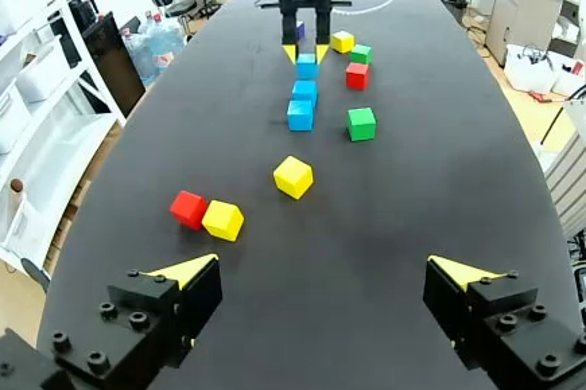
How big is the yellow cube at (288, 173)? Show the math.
Physical size ≈ 4.0 cm
Edge pixels: (278, 166), (309, 187)
Apparent size = √((309 - 278)² + (187 - 166)²) = 37 px
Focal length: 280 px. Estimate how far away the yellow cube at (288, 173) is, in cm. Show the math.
Depth = focal length × physical size / apparent size = 280 × 4.0 / 37 = 30.3 cm
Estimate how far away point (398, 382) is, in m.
0.182
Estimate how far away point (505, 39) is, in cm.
168.6
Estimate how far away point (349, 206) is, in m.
0.307
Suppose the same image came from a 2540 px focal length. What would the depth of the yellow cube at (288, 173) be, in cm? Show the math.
Depth = focal length × physical size / apparent size = 2540 × 4.0 / 37 = 274.6 cm
